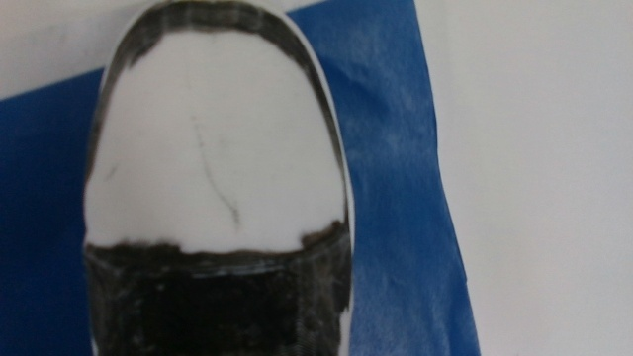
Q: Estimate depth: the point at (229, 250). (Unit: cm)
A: 8.0 centimetres
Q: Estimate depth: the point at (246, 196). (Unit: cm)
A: 8.5 centimetres
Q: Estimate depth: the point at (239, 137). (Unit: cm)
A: 8.8 centimetres
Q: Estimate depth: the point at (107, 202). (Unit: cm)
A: 8.9 centimetres
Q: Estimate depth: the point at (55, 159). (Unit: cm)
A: 11.2 centimetres
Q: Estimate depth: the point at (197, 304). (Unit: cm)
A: 7.9 centimetres
